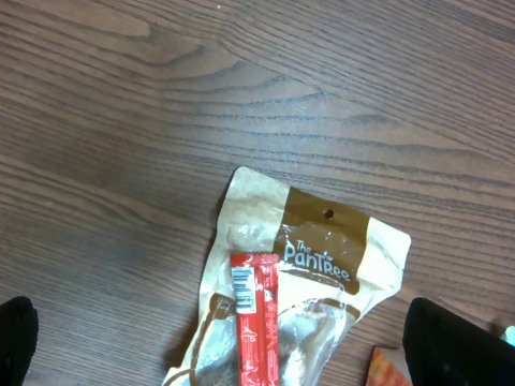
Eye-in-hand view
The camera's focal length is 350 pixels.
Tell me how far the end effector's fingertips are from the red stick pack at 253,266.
About 15.2 centimetres from the red stick pack at 253,266.

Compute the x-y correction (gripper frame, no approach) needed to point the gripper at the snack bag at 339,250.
To center the snack bag at 339,250 on the tool axis, the gripper moves 9.2 centimetres right and 7.8 centimetres down.

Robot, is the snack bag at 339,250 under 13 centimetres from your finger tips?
nope

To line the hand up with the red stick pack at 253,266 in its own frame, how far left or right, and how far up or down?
The alignment correction needed for the red stick pack at 253,266 in the gripper's own frame is 2.7 centimetres right and 8.0 centimetres down.

